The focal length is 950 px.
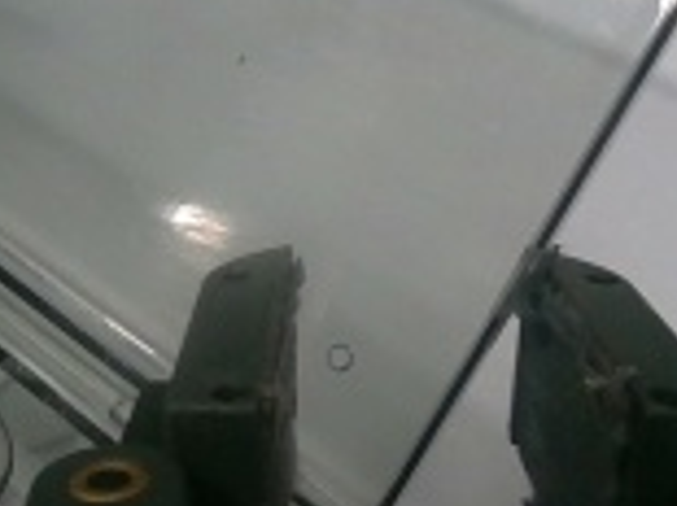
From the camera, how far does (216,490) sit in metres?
0.073

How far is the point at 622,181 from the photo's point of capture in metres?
0.200

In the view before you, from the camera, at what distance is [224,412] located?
74mm

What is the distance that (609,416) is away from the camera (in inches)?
2.94

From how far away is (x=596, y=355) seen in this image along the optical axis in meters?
0.079

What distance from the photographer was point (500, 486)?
0.508 ft

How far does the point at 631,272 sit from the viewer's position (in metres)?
0.184

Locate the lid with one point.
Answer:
(264, 50)

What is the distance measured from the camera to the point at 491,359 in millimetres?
170
